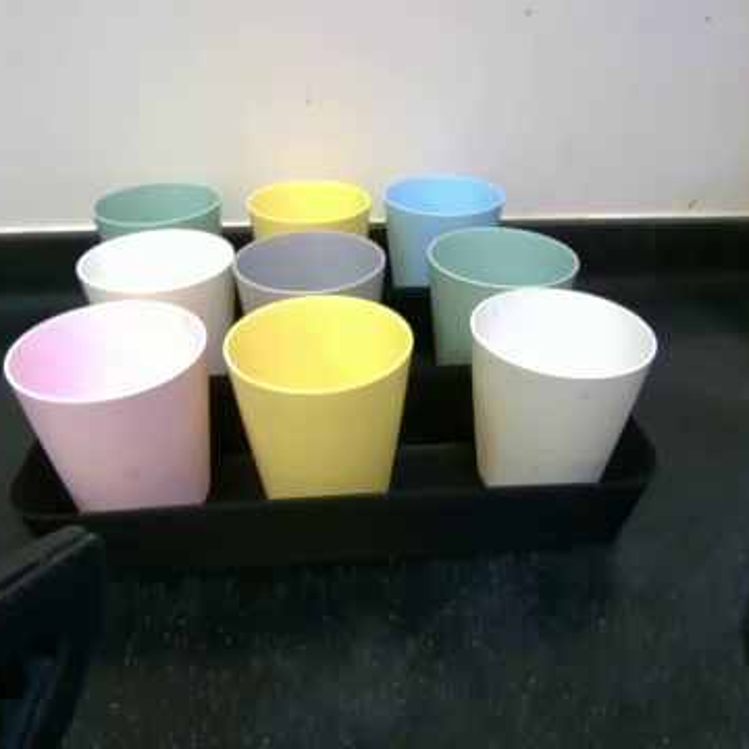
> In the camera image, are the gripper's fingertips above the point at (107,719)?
Yes.
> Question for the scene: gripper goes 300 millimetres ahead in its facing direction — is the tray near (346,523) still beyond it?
No
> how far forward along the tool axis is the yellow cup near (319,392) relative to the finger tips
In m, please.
It's 0.133 metres.
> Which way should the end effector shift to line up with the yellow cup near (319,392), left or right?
It's left for the yellow cup near (319,392).
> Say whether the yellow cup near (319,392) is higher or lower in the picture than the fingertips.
The yellow cup near (319,392) is higher in the picture.
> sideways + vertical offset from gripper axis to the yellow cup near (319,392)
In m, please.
Go 0.034 metres left and 0.034 metres down.
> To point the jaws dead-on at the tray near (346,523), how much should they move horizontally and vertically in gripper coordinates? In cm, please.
It's 2.7 centimetres left and 9.6 centimetres down.
